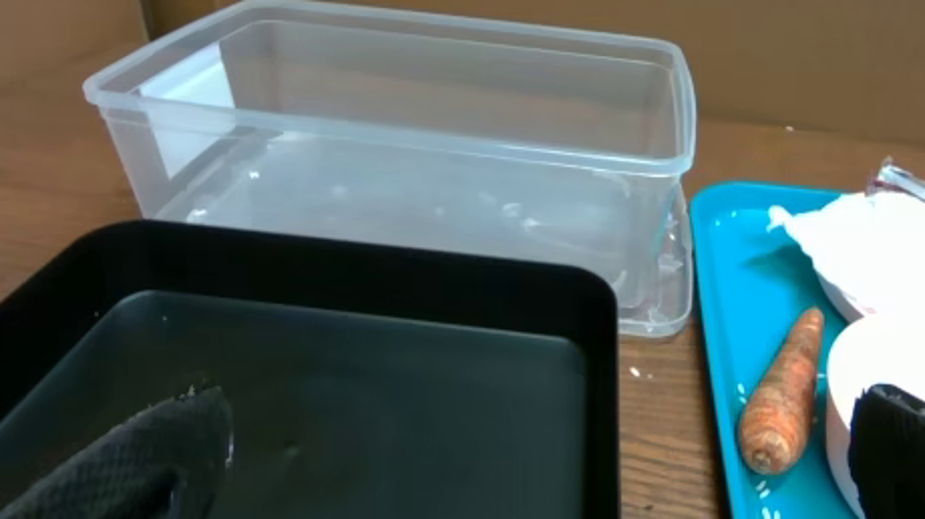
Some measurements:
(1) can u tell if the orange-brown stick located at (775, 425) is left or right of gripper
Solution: Easy: right.
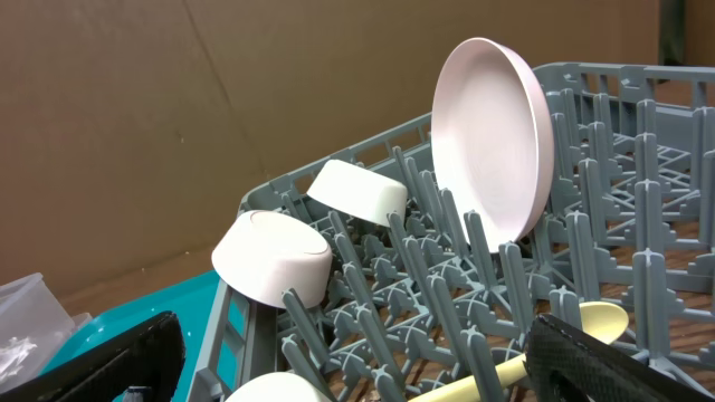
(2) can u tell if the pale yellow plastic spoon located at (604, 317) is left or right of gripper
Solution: Easy: right.
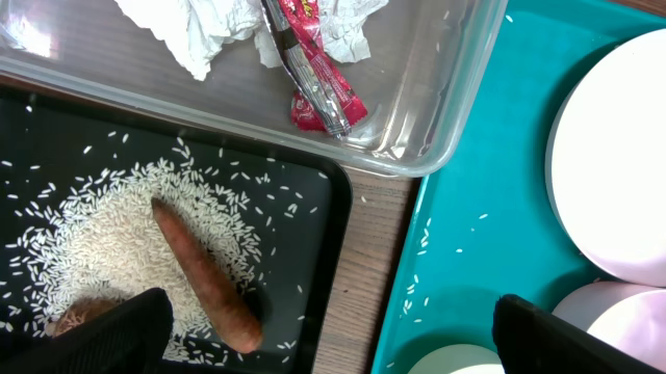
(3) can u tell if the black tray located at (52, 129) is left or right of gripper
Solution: Easy: left.
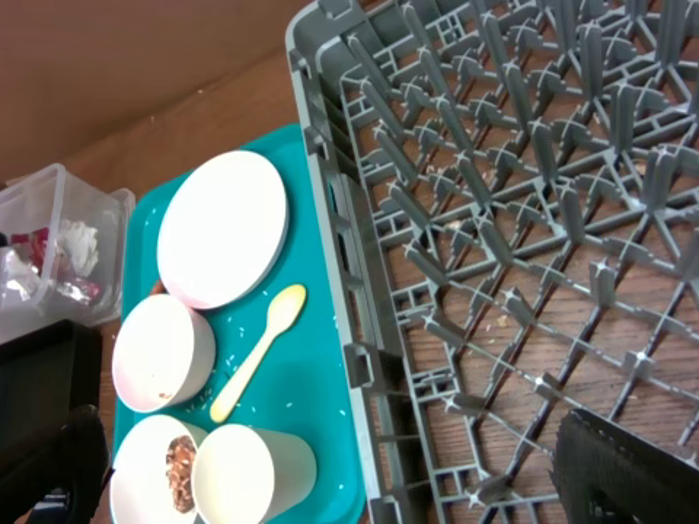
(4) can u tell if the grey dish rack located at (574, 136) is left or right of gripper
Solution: Easy: right.
